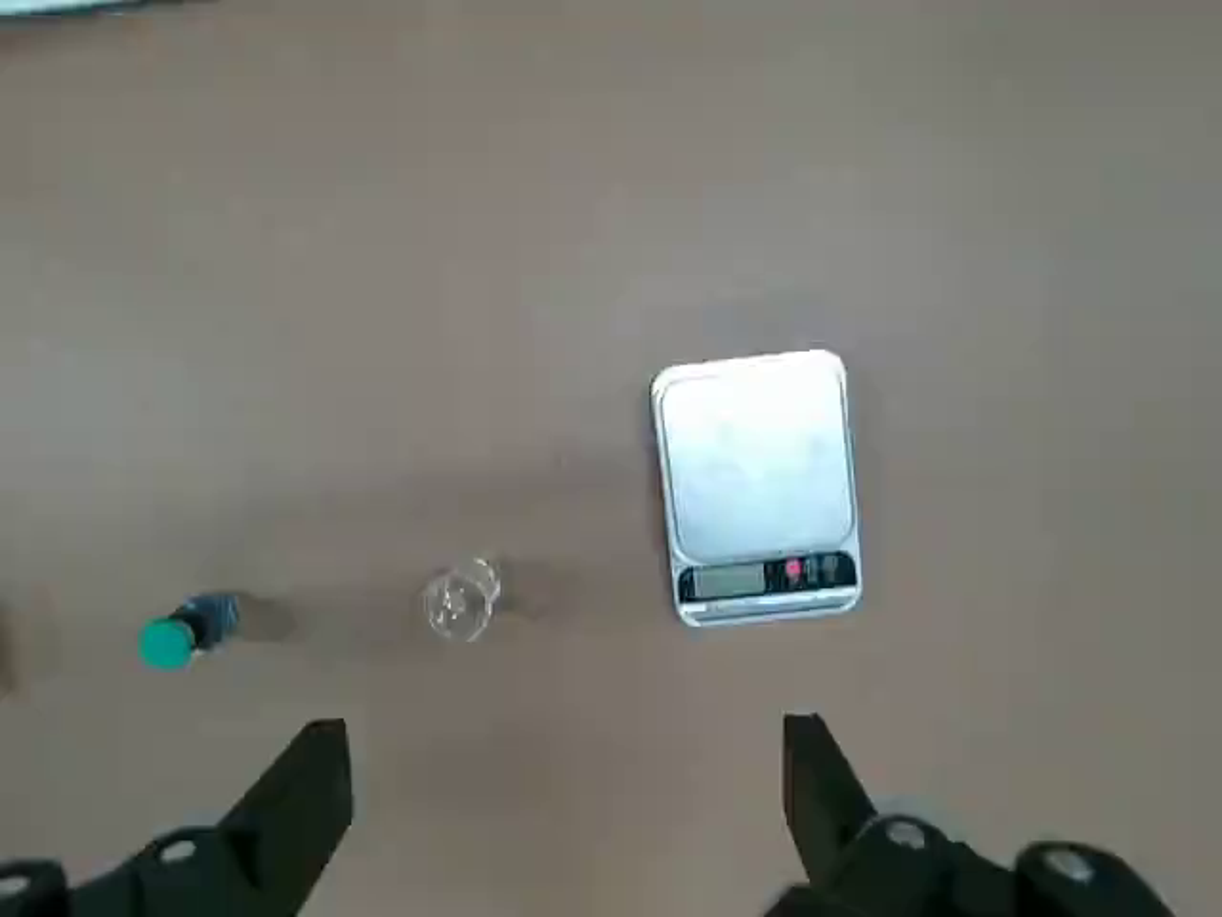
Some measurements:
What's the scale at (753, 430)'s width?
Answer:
14.0 cm
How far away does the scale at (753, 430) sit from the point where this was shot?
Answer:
55.0 cm
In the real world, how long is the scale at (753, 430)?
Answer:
20.5 cm
